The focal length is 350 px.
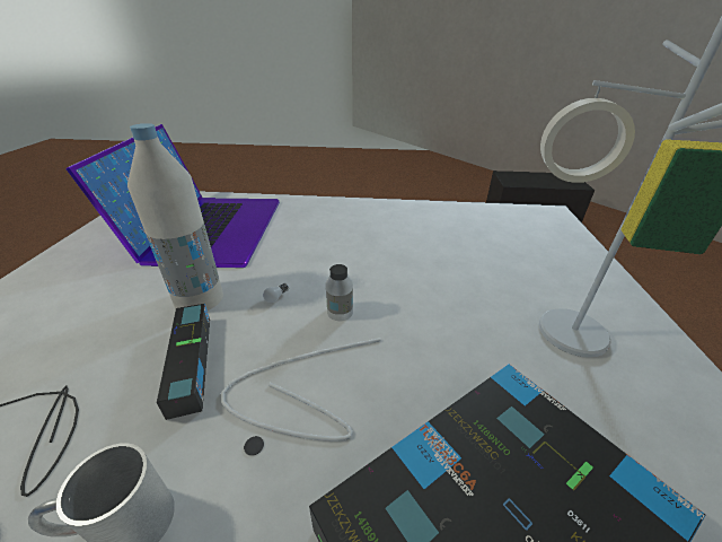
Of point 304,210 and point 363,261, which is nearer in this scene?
point 363,261

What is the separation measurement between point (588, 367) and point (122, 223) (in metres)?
0.897

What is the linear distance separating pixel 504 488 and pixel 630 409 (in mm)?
268

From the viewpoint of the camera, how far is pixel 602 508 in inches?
12.89

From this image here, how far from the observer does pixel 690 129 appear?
400 mm

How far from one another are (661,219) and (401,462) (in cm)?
34.4

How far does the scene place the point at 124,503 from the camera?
303 millimetres

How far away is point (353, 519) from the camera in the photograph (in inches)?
12.54

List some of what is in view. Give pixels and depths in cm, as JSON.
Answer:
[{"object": "bottle", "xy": [339, 294], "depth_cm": 58.5}, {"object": "mug", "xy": [104, 494], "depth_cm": 35.9}, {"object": "box", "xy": [185, 364], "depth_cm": 48.9}]

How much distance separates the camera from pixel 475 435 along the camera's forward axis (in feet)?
1.265

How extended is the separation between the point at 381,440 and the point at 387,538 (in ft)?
0.444

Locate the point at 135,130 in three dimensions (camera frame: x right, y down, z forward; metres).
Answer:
(-0.307, -0.192, 0.479)

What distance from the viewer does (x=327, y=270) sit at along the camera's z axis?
2.455 feet

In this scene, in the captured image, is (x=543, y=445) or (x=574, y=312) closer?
(x=543, y=445)

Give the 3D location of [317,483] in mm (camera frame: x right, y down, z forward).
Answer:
(-49, 242, 399)

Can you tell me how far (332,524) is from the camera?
0.316 m

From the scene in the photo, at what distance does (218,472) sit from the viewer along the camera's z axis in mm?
409

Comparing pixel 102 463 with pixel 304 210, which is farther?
pixel 304 210
